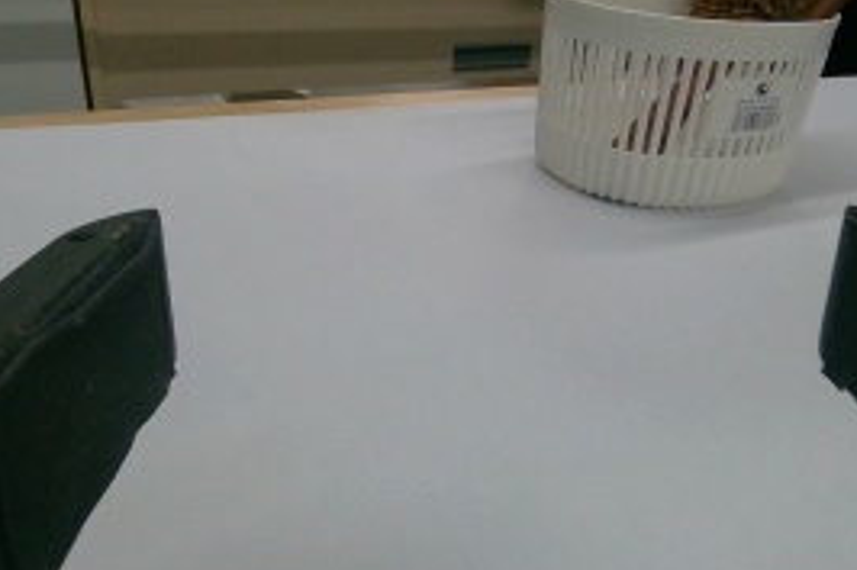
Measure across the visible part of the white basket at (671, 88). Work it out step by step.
Physical size ~ 14.4 cm
Opposite edges: (546, 13), (807, 105)
Apparent size = sqrt((807 - 546)**2 + (105 - 13)**2) = 277 px
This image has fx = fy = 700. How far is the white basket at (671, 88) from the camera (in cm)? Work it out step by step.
Depth = focal length * physical size / apparent size = 700 * 14.4 / 277 = 36.4 cm
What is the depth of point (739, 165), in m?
0.360
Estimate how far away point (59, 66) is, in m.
1.319
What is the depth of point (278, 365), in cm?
23.7
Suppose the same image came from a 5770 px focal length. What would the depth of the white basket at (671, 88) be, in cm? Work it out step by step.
Depth = focal length * physical size / apparent size = 5770 * 14.4 / 277 = 300.0 cm
